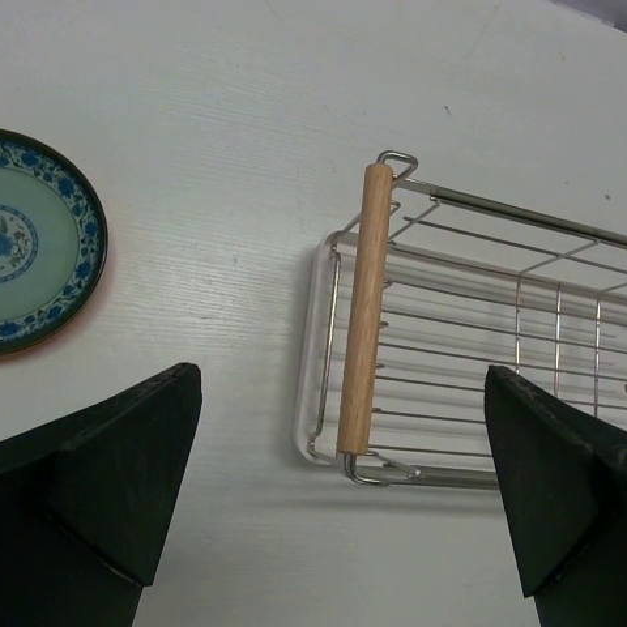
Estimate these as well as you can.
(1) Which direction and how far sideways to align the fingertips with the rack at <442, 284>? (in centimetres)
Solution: 7.9cm right
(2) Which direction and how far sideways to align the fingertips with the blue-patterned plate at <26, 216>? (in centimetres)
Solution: 22.4cm left
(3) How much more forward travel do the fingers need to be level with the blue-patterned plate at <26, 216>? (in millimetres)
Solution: 191mm
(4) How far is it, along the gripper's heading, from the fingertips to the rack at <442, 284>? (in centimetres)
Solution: 23.7cm
